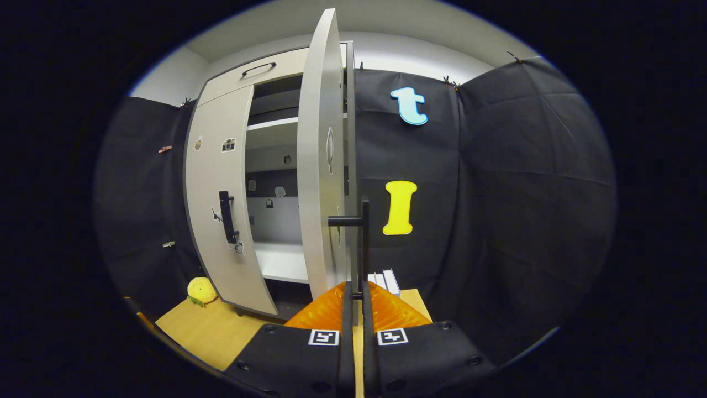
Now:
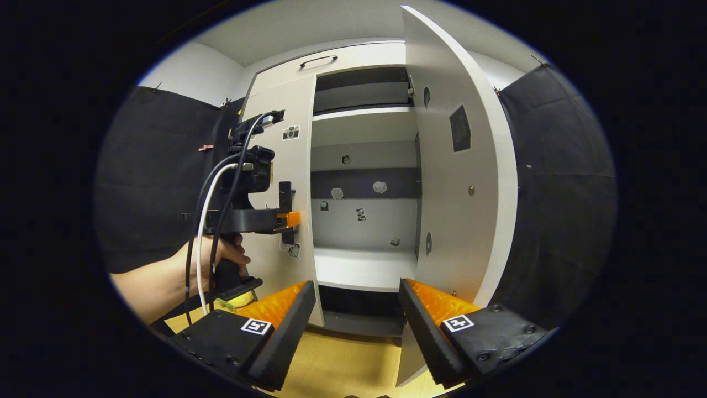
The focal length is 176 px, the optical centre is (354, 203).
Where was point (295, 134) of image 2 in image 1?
[231, 146]
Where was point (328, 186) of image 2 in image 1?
[271, 185]
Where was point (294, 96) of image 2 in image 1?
[233, 108]
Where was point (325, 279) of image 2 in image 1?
[270, 273]
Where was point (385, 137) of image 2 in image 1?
hidden
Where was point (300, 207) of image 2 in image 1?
[238, 212]
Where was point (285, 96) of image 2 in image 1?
[226, 108]
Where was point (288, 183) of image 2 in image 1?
[226, 192]
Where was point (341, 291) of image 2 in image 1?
[292, 283]
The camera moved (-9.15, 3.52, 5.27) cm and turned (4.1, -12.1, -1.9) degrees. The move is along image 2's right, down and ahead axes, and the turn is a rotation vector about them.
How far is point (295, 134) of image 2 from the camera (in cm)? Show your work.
In image 1: (231, 146)
Lens distortion: too large to triangulate
Estimated depth ≈ 36.5 cm
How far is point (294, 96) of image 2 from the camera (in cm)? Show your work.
In image 1: (233, 108)
Lens distortion: too large to triangulate
Estimated depth ≈ 36.1 cm
